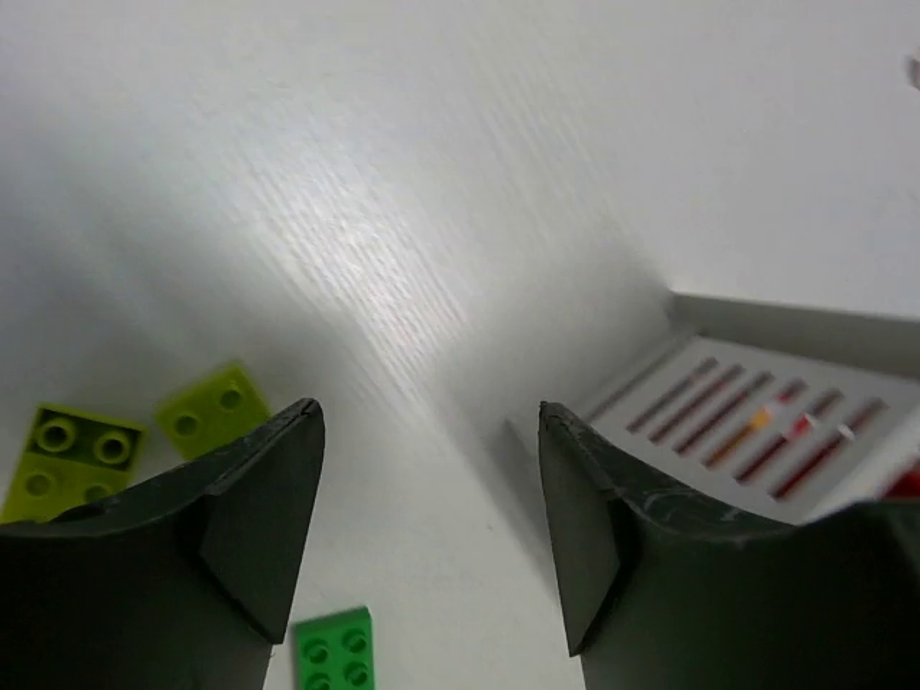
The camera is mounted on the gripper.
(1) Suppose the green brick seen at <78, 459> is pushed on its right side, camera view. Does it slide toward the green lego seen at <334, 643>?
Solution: no
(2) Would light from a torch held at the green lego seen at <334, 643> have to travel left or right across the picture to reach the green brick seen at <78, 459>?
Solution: left
